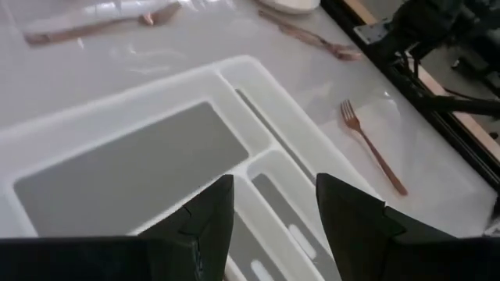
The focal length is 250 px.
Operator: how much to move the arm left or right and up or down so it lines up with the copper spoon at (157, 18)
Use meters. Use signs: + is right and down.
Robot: [-0.156, -0.103]
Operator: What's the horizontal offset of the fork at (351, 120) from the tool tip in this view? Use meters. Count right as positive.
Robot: 0.160
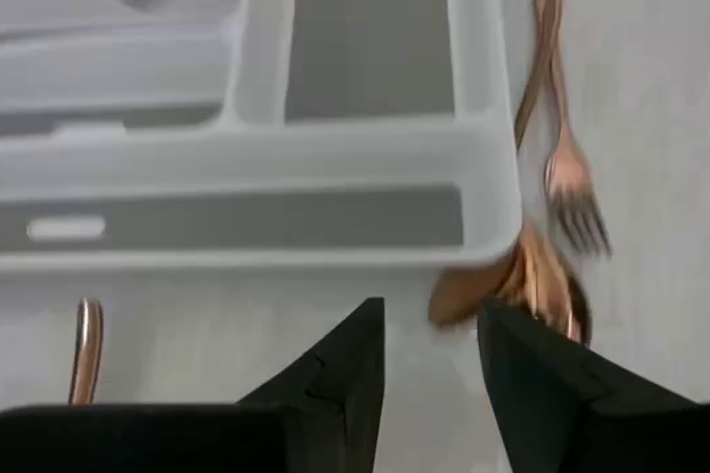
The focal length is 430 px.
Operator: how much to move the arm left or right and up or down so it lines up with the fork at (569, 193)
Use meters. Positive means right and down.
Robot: [0.080, -0.003]
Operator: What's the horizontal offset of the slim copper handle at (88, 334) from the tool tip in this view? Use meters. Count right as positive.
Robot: -0.154
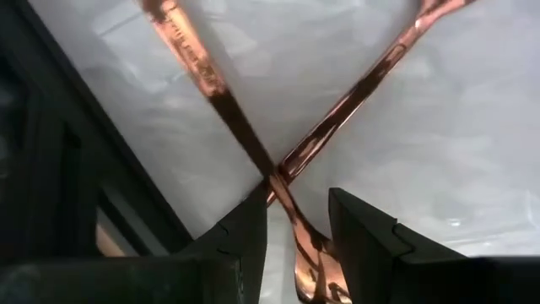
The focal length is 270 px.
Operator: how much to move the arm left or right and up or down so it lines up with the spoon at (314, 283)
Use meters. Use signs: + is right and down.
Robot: [0.010, 0.047]
